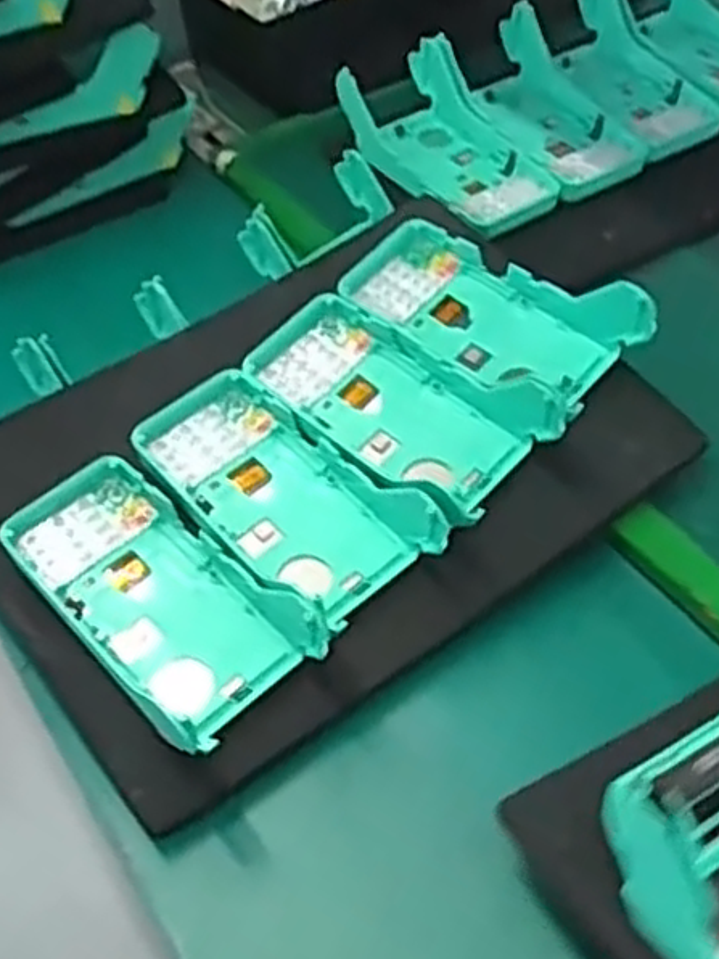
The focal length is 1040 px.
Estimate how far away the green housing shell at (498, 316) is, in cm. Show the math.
Endpoints: (351, 270), (619, 357)
Real size ≈ 15.5 cm
Apparent size = √((619 - 351)² + (357 - 270)²) = 282 px
Depth = focal length · real size / apparent size = 1040 · 15.5 / 282 = 57.2 cm
